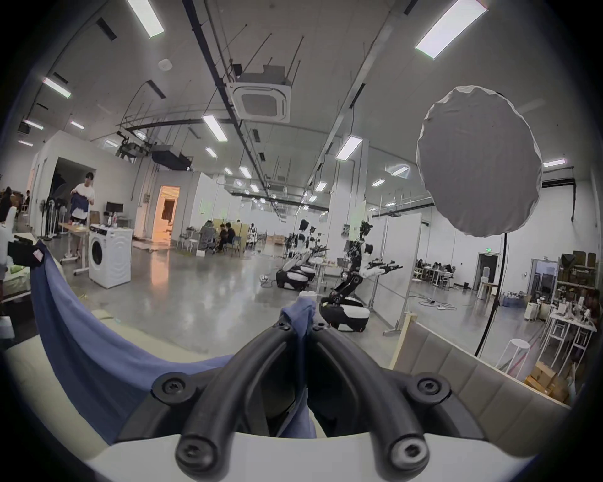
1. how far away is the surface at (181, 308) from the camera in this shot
1.95 m
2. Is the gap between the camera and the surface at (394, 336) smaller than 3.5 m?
Yes
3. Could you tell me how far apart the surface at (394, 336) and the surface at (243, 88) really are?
4.46 m
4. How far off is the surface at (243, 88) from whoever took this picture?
2.06 m
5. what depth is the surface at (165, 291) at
2.26 m
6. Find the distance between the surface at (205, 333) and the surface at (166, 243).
6.20 m
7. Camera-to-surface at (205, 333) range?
1.61 m
